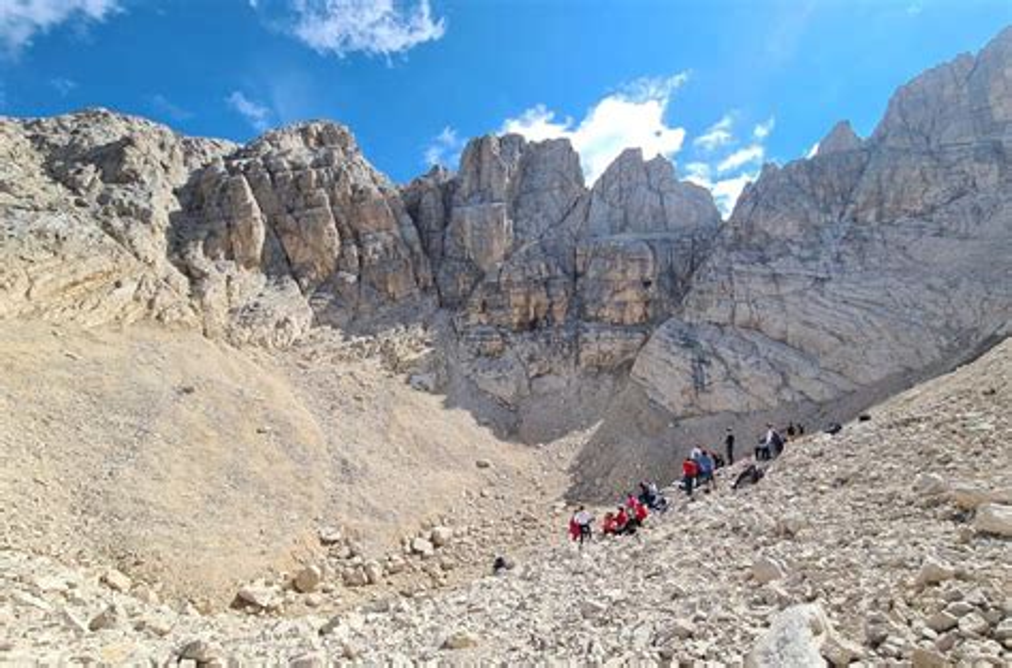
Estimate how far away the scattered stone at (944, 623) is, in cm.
640.6
